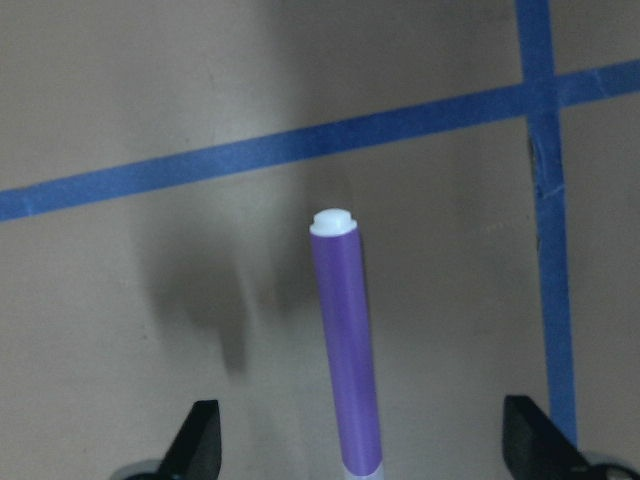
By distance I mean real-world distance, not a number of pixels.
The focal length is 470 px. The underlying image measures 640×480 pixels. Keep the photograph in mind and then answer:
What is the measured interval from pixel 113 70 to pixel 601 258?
179 mm

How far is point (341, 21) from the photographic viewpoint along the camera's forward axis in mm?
145

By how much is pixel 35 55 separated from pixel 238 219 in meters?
0.081

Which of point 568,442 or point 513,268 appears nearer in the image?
point 568,442

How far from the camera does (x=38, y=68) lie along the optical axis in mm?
148

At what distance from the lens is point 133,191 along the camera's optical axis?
0.519 feet

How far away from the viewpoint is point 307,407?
0.187m

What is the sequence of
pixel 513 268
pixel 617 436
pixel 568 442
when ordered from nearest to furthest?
1. pixel 568 442
2. pixel 513 268
3. pixel 617 436

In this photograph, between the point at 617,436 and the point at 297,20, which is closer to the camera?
the point at 297,20

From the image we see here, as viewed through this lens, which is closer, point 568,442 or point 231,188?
point 568,442

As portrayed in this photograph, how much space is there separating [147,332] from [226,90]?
0.309ft

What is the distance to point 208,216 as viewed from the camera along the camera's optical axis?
163mm

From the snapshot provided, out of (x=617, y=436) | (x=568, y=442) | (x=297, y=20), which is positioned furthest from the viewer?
(x=617, y=436)

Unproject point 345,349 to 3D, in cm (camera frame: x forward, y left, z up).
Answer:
(16.3, -0.6, -3.8)

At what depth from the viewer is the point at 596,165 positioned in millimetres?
159

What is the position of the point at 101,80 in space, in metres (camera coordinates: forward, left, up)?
(0.149, 0.073, 0.052)

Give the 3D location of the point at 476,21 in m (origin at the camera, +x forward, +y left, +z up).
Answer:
(0.145, -0.046, 0.068)

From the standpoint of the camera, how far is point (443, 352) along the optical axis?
0.180m

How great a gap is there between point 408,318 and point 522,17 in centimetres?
10.7

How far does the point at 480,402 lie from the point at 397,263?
0.226 feet

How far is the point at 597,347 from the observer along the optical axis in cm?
17.9

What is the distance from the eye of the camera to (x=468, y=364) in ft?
0.595

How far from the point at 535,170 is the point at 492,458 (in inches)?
4.75
